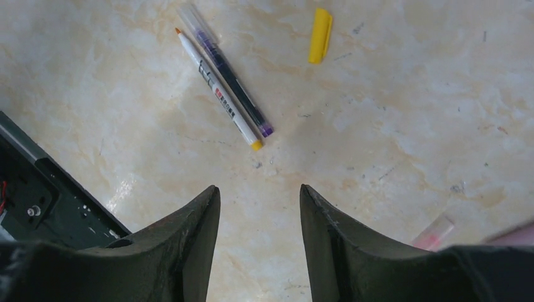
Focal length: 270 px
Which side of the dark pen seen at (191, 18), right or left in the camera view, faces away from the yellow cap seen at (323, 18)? left
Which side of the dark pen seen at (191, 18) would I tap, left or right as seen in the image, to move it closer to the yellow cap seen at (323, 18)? left
